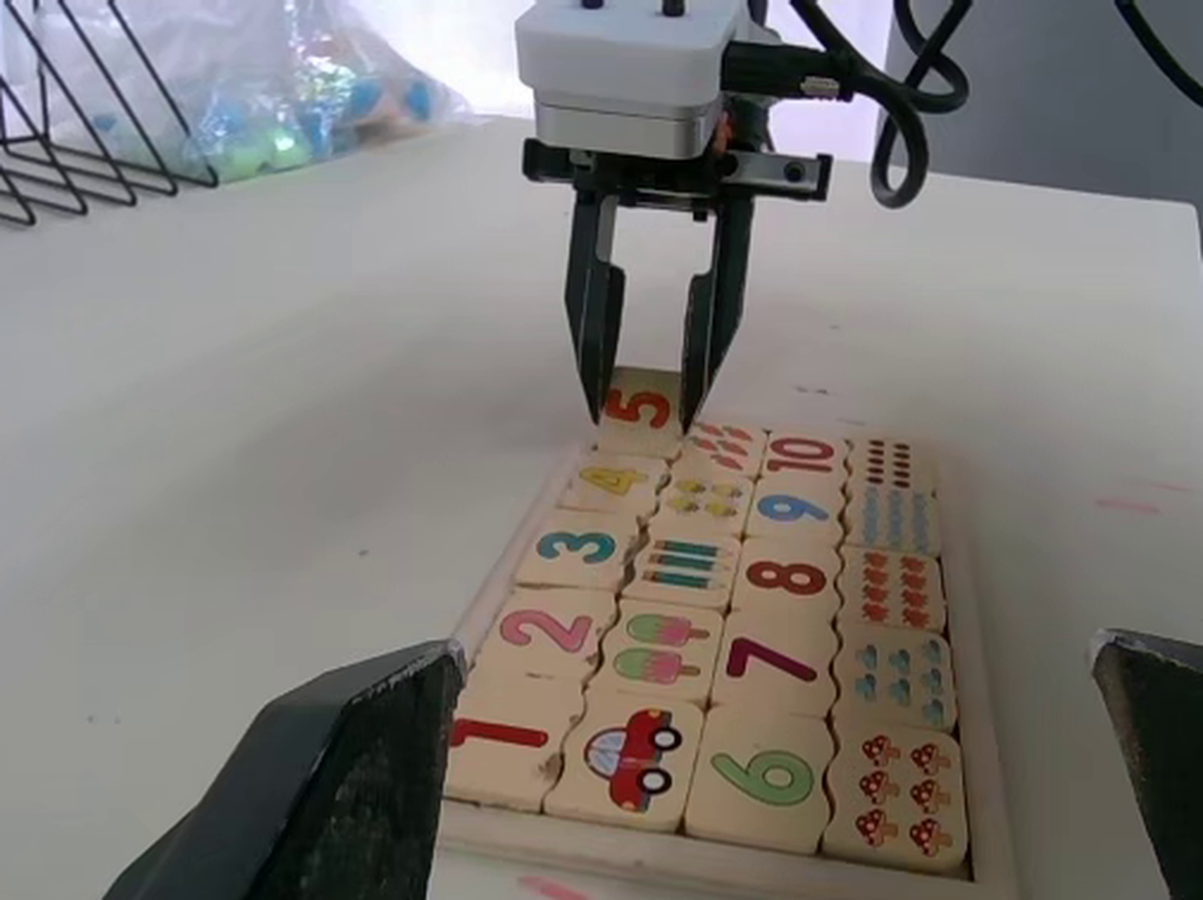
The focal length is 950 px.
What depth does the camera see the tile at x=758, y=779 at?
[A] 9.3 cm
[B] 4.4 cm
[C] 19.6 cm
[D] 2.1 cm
C

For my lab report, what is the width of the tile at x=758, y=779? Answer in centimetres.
2.7 cm

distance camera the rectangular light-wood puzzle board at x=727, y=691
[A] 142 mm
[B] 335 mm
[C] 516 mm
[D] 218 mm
D

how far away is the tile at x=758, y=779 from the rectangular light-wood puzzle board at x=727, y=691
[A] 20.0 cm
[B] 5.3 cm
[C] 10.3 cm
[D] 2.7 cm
D

